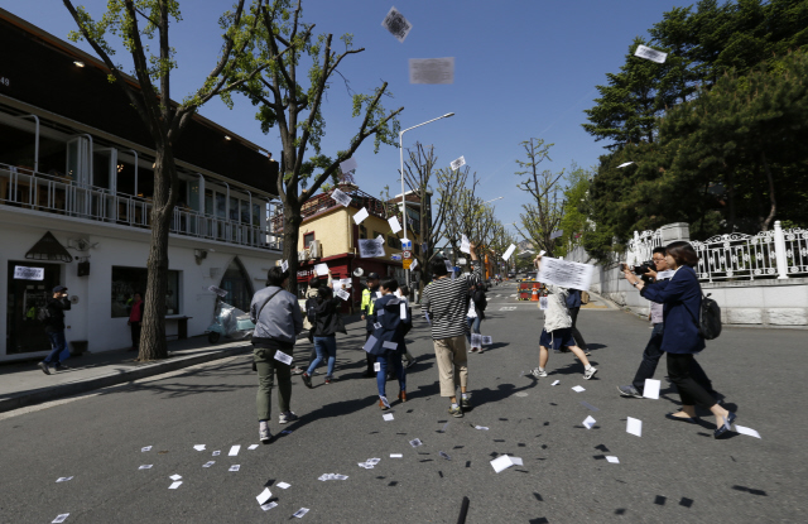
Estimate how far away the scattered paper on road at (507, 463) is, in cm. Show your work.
Edge pixels: (491, 466), (520, 458)
Actual span ≈ 24.7 cm
Span in the image = sqrt((520 - 491)^2 + (466 - 458)^2) = 30 px
Focal length ≈ 430 px
Depth = focal length * actual span / span in the image = 430 * 24.7 / 30 = 354.0 cm
